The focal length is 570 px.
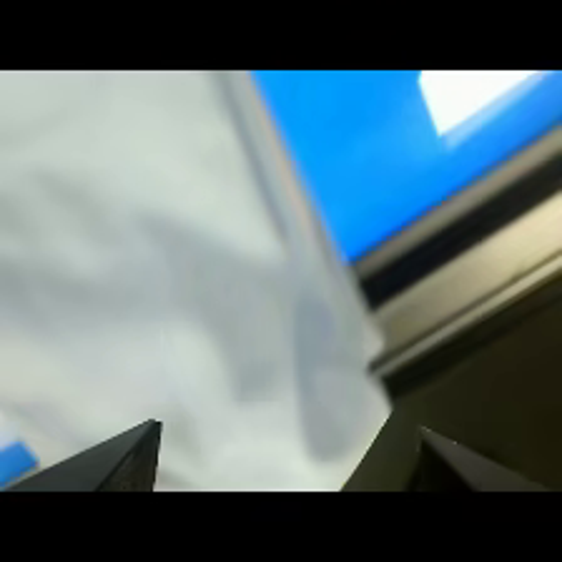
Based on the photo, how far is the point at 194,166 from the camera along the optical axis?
0.376 meters

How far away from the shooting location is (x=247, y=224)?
1.276 ft

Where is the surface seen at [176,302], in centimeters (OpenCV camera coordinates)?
(-4.7, -0.8, 40.1)

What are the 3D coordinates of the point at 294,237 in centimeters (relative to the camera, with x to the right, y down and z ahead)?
(3.4, -5.2, 39.3)

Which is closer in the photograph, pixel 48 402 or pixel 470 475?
pixel 470 475

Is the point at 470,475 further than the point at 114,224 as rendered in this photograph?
No

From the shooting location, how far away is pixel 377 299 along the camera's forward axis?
41.1 centimetres

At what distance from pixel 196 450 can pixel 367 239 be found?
19.9cm

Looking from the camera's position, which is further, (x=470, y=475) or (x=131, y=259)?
(x=131, y=259)

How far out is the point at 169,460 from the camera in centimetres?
43.4

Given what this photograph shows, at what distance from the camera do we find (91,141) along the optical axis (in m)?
0.369

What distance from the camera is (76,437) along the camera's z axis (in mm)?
425

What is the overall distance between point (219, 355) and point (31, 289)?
137 mm

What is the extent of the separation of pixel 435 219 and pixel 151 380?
0.230 meters

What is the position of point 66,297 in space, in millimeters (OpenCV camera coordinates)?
(-122, -11, 395)

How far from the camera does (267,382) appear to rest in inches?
16.58

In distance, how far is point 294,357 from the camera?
1.369 ft

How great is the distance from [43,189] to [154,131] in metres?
0.081

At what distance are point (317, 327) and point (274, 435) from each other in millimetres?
89

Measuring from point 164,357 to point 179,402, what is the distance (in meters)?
0.037

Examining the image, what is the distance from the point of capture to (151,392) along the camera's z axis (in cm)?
41.8
